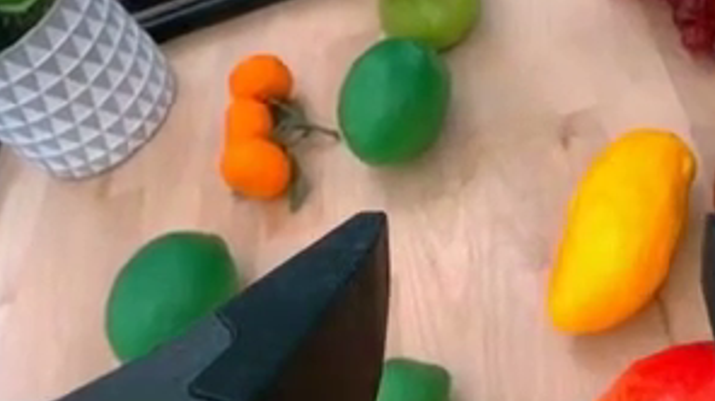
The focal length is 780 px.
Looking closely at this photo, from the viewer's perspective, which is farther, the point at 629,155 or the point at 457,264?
the point at 457,264

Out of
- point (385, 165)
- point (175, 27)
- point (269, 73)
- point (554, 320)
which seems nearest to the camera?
point (554, 320)

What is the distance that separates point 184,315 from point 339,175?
0.437 feet

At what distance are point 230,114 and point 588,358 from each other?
29.1 centimetres

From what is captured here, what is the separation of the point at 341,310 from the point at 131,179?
0.559 meters

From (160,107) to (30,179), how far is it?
0.122 m

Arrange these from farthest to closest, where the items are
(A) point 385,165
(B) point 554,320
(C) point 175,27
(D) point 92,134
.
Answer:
(C) point 175,27 > (D) point 92,134 > (A) point 385,165 > (B) point 554,320

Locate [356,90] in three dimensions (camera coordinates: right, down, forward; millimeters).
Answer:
(0, -67, 480)

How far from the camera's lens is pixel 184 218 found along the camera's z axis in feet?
1.868

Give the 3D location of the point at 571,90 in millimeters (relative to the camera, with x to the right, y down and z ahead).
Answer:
(136, -70, 483)

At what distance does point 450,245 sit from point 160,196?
0.234 meters

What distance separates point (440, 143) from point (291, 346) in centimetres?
44.3

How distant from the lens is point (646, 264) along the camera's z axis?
36.6 cm

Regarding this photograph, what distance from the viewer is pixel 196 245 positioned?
47.9cm

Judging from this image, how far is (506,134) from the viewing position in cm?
48.8

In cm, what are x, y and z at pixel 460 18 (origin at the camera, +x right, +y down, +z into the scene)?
(7.0, -12.4, 51.9)

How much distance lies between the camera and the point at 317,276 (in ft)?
0.284

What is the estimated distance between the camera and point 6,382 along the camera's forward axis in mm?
555

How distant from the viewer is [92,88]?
58.1 cm

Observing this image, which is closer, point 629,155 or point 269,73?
point 629,155

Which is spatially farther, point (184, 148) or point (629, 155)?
point (184, 148)

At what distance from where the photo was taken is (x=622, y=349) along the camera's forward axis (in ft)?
1.267

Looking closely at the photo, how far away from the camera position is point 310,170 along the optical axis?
1.779 feet
